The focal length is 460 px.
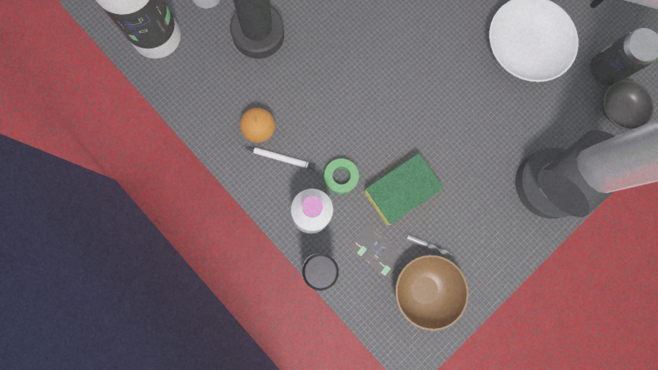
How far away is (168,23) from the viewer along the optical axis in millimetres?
775

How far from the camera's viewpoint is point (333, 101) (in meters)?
0.84

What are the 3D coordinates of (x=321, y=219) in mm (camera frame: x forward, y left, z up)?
(690, 11, -52)

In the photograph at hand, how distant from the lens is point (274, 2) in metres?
0.86

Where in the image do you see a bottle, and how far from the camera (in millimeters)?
(311, 211), 662 millimeters

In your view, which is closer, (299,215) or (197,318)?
(299,215)

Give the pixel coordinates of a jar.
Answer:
(625, 56)

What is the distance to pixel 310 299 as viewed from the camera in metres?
1.63

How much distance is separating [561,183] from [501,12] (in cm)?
35.0

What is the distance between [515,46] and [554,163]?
277mm

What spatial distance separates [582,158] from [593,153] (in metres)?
0.02

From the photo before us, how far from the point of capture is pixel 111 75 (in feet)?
5.61

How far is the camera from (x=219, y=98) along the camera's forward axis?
832 millimetres

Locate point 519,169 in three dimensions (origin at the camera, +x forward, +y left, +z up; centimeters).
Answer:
(82.9, -34.1, 2.8)

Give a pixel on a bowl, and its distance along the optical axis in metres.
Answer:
(628, 105), 0.868 metres

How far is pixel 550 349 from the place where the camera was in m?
1.65

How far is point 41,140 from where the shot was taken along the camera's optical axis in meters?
1.66

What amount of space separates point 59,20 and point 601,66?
1.79 m

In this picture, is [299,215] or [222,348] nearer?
[299,215]

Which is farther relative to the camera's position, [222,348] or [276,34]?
[222,348]
